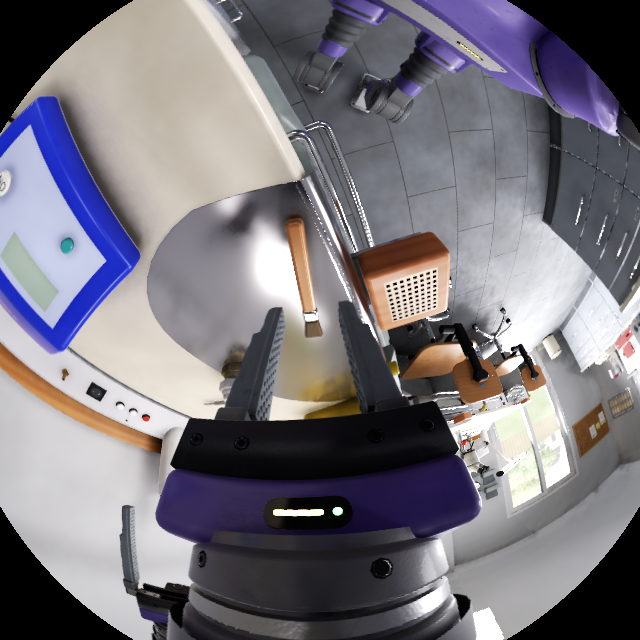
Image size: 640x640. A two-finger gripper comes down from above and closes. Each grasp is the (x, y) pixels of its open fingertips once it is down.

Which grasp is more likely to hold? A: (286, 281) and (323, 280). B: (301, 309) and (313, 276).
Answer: A

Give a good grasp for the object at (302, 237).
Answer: [[287, 289], [324, 284]]

